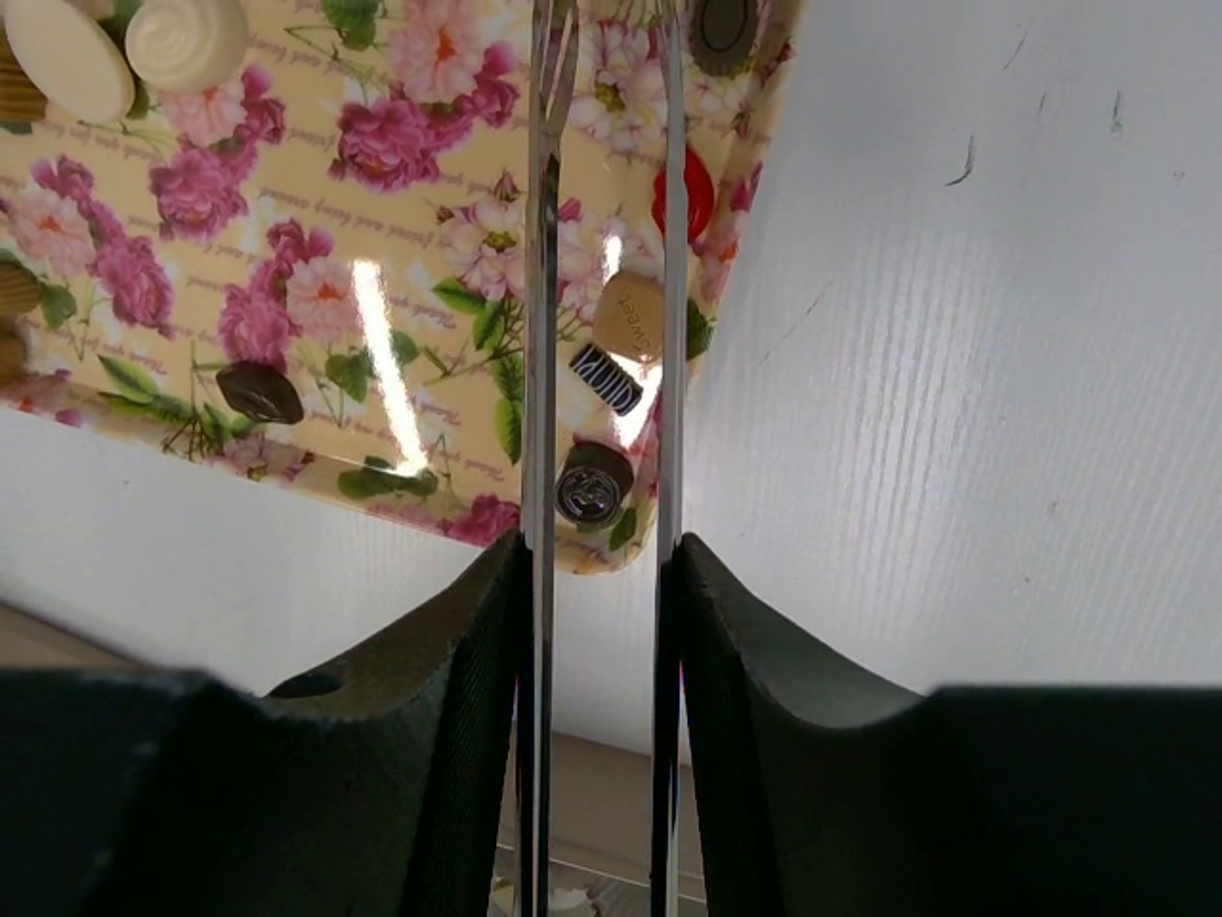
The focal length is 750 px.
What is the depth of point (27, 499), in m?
0.316
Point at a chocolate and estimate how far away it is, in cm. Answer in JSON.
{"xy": [256, 390], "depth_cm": 26.7}
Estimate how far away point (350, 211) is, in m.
0.247
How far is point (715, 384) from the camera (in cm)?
25.7
